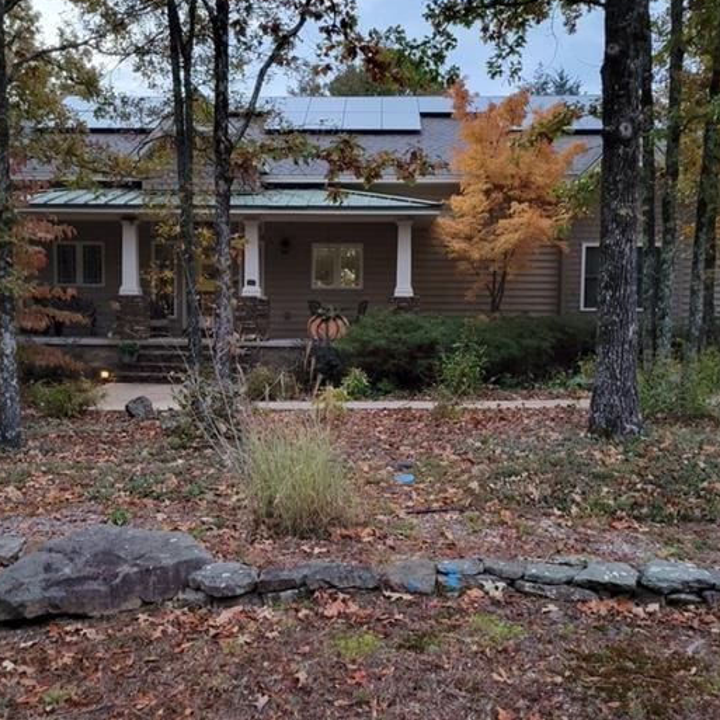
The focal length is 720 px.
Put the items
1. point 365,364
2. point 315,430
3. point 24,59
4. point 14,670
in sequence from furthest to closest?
point 365,364
point 24,59
point 315,430
point 14,670

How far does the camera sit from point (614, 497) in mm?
4891

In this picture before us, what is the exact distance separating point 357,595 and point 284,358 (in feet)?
28.9

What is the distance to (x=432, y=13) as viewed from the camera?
7161mm

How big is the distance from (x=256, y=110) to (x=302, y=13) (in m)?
1.09

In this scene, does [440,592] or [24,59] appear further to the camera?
[24,59]

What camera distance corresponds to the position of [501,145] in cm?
1262

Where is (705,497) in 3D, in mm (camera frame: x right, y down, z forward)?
(2312, 924, 4891)

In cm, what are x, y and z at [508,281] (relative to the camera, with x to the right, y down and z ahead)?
(304, -160, 1499)

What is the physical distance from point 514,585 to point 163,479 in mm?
2971

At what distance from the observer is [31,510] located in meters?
4.91

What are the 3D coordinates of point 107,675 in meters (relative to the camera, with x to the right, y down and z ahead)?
(-1.04, 1.30, 2.91)

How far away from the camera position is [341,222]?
14.7 meters

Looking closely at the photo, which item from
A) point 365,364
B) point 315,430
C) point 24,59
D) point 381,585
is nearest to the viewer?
point 381,585

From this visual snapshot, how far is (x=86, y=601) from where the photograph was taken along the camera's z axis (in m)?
3.42

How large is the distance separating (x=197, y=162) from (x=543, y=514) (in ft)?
21.0

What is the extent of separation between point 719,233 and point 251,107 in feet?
31.0

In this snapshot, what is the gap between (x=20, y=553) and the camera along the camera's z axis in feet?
13.3

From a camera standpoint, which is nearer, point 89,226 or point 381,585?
point 381,585

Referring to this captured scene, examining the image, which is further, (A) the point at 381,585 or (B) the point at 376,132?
(B) the point at 376,132

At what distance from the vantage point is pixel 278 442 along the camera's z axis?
14.2ft

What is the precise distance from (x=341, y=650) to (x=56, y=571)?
150cm

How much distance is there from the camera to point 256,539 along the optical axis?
4.18m
